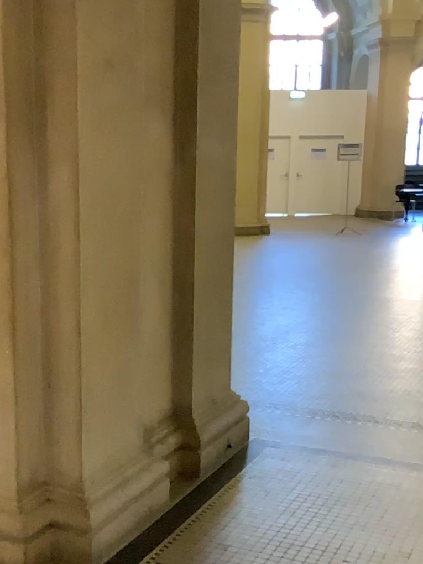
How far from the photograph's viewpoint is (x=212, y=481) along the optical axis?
4199 mm

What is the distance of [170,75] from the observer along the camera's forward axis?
4.09 meters

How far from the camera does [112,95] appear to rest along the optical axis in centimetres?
349

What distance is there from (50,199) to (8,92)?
41 centimetres

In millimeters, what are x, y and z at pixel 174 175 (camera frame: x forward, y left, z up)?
(4223, 177, 508)

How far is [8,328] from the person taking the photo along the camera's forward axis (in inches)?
128

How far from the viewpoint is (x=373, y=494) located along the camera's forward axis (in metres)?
4.07

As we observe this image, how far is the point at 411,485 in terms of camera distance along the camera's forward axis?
419 cm

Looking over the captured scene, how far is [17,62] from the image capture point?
10.4 feet

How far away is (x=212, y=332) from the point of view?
15.0 feet

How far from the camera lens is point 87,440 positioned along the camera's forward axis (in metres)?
3.42

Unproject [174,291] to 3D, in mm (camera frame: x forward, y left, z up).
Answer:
(4326, 182, -44)

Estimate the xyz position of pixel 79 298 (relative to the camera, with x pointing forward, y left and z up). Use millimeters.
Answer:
(3365, 510, -66)
